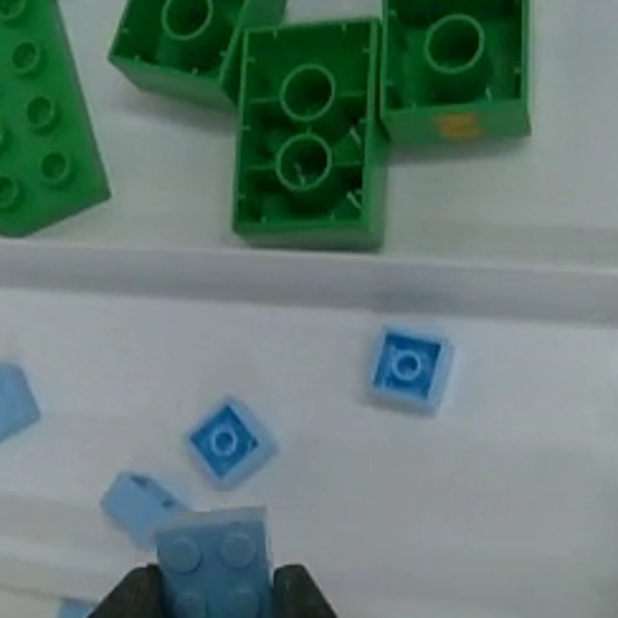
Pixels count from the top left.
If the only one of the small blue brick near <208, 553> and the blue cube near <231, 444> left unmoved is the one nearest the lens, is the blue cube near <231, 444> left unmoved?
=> No.
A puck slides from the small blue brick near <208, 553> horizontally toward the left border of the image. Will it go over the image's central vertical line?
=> No.
